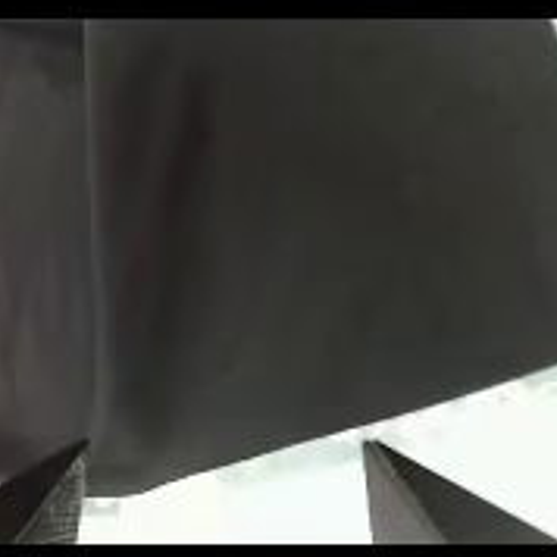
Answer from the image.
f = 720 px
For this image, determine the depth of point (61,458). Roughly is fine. It's roughly 17 cm from the lens.
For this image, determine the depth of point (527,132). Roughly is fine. It's roughly 21 cm from the lens.
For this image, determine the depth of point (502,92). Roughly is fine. It's roughly 21 cm from the lens.
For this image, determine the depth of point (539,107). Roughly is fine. It's roughly 21 cm from the lens.
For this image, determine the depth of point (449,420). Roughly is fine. It's roughly 25 cm from the lens.
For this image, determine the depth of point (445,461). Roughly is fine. It's roughly 25 cm from the lens.
